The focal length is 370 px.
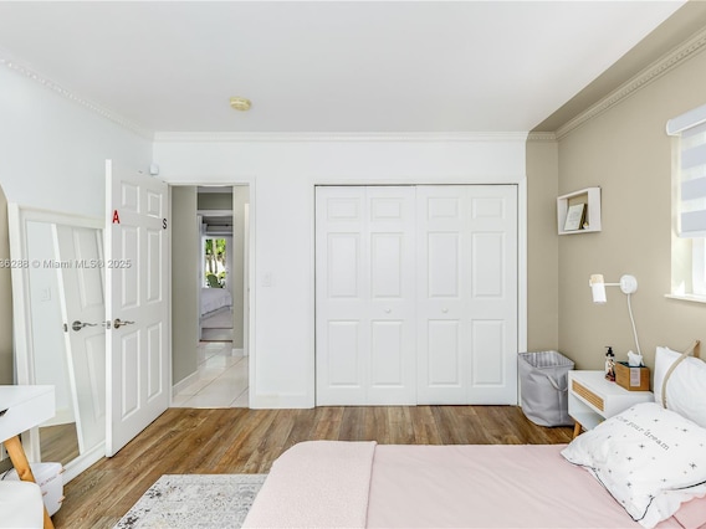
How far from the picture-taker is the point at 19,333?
219 cm

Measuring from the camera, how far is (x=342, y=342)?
3.57 m

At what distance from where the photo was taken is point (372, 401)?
354cm

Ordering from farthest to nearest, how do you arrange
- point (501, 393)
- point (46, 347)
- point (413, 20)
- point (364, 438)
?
1. point (501, 393)
2. point (364, 438)
3. point (46, 347)
4. point (413, 20)

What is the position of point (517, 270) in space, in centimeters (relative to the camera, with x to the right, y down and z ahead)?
(158, 5, 346)

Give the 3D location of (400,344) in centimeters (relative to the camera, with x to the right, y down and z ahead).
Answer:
(47, 77, 354)

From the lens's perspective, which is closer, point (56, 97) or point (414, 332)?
point (56, 97)

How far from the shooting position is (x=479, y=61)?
216 cm

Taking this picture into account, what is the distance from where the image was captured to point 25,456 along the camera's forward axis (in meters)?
2.00

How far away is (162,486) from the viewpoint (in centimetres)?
232

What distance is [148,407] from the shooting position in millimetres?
3162

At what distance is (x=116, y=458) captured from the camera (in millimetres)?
2665

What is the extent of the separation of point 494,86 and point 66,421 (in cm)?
363

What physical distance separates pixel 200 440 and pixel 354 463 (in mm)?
1884

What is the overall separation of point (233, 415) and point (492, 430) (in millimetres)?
2254

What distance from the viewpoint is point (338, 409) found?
3.47 meters

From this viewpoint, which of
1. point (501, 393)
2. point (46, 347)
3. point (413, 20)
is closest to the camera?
point (413, 20)

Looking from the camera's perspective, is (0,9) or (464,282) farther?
(464,282)

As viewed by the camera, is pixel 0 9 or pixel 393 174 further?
pixel 393 174

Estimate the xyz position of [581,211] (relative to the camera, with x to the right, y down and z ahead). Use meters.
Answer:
(1.83, -0.42, 2.86)

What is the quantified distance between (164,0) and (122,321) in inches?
83.0

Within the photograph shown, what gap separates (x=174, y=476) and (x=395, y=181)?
2.85 m

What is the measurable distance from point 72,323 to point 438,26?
291 centimetres
